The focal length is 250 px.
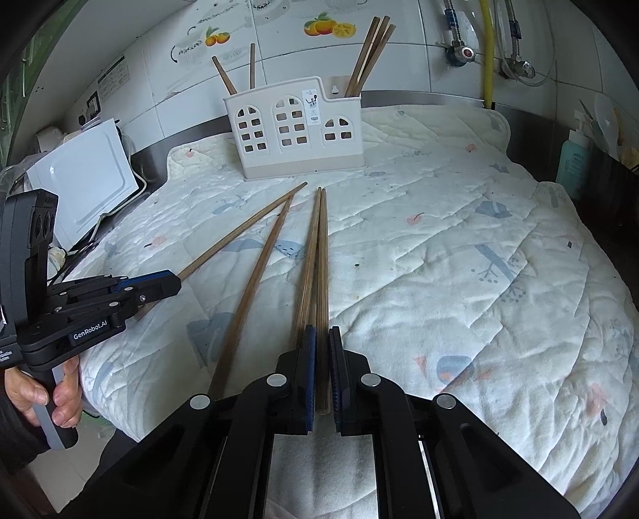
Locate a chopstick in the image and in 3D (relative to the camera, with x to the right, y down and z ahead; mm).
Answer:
[322, 256], at (3, -12, 183)

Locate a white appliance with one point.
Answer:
(88, 180)

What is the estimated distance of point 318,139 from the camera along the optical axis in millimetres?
304

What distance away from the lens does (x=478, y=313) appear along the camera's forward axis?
0.412 ft

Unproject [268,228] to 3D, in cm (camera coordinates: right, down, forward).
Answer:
(-4.9, -4.2, 23.4)

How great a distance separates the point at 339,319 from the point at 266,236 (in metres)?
0.12

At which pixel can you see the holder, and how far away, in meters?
[295, 132], 0.299 meters

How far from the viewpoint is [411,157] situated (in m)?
0.35

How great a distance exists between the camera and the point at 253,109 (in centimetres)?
28.0

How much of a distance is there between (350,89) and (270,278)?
10.34 inches

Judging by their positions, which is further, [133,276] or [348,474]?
[133,276]

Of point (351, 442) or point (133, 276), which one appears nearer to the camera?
point (351, 442)

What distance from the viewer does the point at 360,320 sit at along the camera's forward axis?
139mm

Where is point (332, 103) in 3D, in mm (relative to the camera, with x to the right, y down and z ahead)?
(18, -220, 267)

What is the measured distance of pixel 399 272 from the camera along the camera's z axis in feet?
0.53

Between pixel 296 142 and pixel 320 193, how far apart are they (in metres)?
0.10

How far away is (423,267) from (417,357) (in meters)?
0.07

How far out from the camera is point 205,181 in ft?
1.34

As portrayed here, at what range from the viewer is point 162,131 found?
490 mm
